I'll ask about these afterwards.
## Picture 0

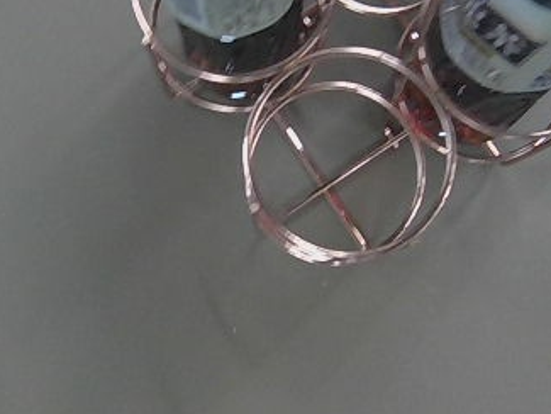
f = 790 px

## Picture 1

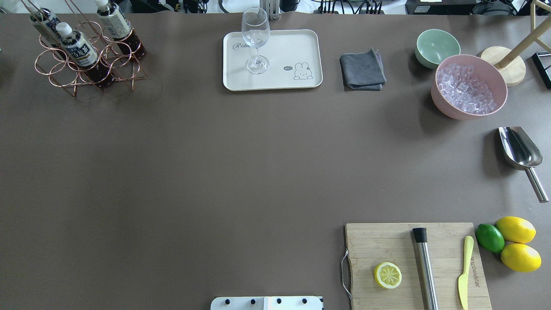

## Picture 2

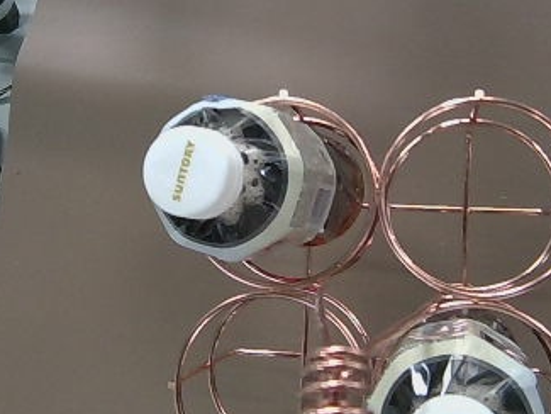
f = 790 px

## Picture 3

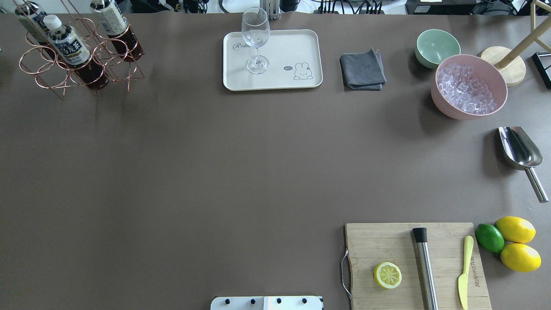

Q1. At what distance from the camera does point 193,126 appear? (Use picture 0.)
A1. 41.9 cm.

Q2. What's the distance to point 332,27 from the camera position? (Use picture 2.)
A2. 53.4 cm.

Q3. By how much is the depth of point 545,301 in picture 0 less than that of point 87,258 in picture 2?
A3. 13.2 cm.

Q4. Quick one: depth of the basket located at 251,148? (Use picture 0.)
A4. 41.4 cm.

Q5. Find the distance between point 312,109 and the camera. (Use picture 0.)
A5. 42.0 cm.

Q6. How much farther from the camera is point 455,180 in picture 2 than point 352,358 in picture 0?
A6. 10.5 cm.

